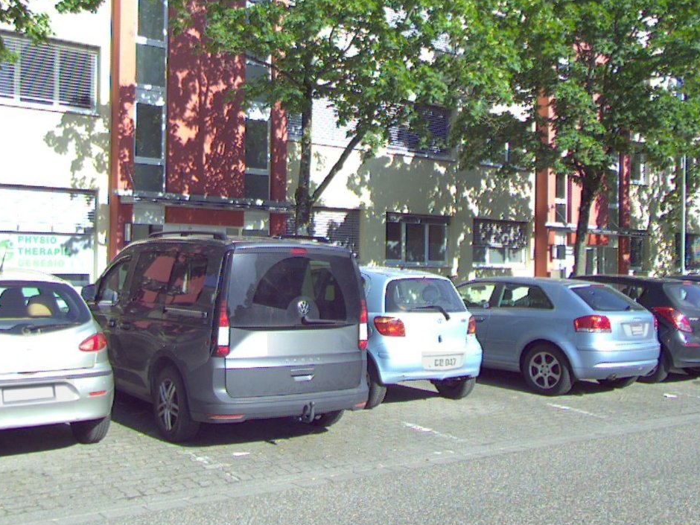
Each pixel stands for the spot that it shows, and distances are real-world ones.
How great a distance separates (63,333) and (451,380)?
513cm

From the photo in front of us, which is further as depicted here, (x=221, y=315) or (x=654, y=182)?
(x=654, y=182)

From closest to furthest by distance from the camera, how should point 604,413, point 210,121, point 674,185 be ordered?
1. point 604,413
2. point 210,121
3. point 674,185

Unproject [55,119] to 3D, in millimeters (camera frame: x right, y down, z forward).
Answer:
(-6879, -3220, 16288)

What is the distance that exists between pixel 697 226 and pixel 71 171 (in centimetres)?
2825

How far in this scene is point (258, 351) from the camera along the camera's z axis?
6.07 meters

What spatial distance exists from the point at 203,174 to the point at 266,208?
2.16 metres

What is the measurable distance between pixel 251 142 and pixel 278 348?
49.6 ft

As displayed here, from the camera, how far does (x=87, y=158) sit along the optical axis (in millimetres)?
16838

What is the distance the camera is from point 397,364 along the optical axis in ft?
26.7

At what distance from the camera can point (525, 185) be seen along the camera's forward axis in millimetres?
27482

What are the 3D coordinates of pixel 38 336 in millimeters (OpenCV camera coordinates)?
(-2303, 532, 5145)

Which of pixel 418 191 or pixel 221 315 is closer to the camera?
pixel 221 315

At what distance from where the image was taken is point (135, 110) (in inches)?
755

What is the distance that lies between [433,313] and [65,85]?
40.7 ft

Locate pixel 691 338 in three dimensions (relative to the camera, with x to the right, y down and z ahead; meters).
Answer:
(4.77, 1.04, 11.46)

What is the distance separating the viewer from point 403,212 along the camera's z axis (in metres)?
23.9

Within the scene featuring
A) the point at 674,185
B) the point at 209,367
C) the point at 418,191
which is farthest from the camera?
the point at 674,185

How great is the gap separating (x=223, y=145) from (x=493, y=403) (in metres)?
12.2

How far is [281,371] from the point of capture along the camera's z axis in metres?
6.22

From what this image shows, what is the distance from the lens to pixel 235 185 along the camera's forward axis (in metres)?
19.0

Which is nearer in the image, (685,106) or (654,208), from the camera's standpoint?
(685,106)

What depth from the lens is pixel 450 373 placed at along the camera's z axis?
914cm
